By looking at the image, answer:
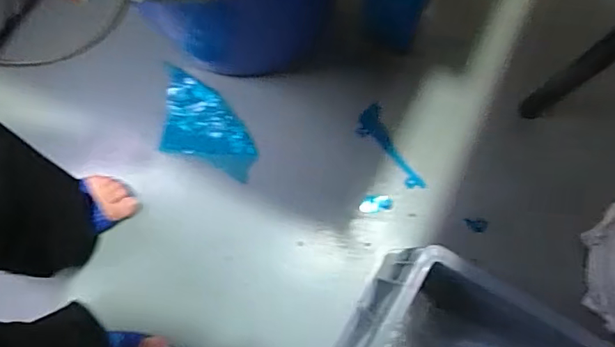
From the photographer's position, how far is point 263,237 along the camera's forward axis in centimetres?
85.5

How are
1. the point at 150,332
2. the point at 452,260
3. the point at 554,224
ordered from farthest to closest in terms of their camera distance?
1. the point at 554,224
2. the point at 150,332
3. the point at 452,260

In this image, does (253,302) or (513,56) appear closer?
(253,302)

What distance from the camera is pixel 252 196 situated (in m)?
0.865

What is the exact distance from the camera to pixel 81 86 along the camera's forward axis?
0.885 metres

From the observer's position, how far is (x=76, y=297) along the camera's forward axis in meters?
0.797

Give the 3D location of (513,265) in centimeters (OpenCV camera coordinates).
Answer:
(39.5, 17.7, 95.5)

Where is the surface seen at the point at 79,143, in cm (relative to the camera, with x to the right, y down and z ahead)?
(-39.7, -5.3, 87.0)

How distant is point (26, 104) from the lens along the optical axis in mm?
872

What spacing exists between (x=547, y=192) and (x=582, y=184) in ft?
0.199

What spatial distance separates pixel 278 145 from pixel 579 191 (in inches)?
21.63

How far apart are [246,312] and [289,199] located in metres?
0.202

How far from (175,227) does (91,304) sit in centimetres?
17.8

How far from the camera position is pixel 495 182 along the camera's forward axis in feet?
3.253

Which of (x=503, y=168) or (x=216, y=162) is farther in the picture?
(x=503, y=168)

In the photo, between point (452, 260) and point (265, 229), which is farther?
point (265, 229)

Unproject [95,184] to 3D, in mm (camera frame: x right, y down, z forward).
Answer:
(-355, 18, 834)

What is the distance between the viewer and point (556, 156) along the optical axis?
3.038 ft

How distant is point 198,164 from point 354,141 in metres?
0.275

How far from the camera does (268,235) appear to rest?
854 millimetres

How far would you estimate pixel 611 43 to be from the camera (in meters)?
0.622

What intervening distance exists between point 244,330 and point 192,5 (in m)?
0.542

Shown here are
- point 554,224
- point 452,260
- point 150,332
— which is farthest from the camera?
point 554,224
